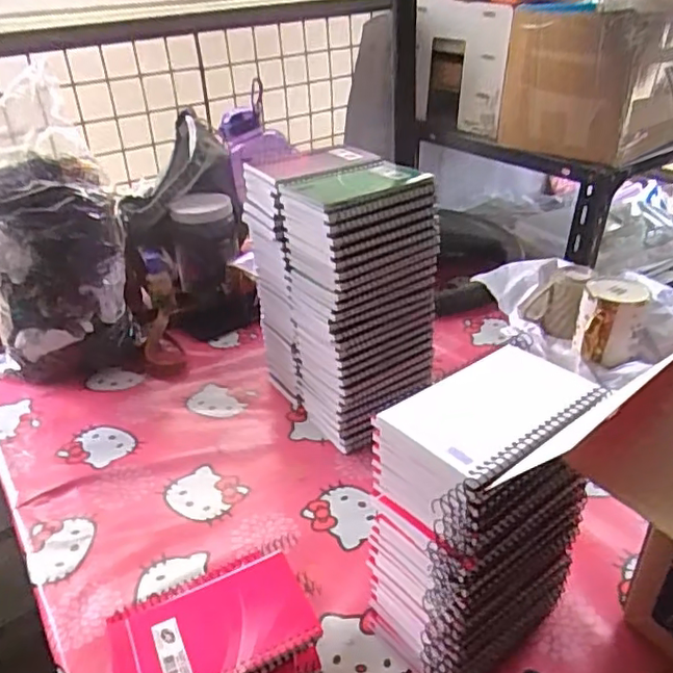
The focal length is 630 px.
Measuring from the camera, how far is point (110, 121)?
1027 millimetres

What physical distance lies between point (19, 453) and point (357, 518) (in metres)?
0.400

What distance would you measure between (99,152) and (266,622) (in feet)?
2.813

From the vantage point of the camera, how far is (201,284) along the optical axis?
1.019m

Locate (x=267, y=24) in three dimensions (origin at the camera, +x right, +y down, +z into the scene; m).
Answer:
(-0.119, -0.537, 1.117)

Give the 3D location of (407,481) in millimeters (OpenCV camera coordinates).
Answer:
(46, 94, 404)

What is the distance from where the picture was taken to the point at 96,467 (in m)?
0.694

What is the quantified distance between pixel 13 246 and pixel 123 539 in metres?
0.394

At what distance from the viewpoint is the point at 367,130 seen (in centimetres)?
134.2

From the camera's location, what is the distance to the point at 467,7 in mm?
1123

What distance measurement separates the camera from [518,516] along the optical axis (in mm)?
401

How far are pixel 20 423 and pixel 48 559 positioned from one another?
0.244 meters

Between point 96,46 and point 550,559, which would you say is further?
point 96,46

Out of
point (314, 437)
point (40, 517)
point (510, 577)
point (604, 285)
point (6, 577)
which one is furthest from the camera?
point (6, 577)

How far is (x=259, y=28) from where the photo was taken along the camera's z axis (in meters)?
1.096

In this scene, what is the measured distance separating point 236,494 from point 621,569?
37.5cm

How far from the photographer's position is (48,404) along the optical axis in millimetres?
794

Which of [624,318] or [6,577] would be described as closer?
[624,318]

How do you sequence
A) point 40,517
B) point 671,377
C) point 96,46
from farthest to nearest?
point 96,46 > point 40,517 > point 671,377

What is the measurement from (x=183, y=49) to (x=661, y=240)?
37.56 inches

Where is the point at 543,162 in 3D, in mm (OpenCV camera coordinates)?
(347, -290, 1085)

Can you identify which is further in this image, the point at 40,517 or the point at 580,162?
the point at 580,162

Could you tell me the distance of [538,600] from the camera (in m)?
0.487
